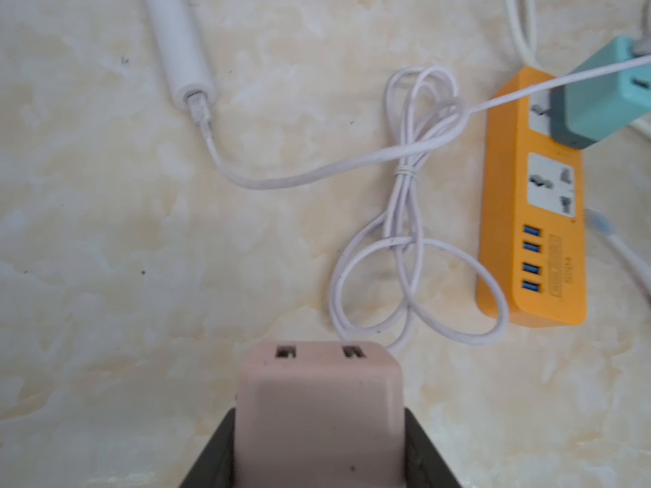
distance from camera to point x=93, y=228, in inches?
6.8
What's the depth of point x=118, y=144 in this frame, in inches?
7.3
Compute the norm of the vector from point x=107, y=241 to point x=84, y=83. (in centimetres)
9.1
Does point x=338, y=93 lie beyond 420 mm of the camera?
Nope.
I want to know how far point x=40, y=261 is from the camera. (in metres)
0.164
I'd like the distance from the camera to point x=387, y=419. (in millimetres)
72
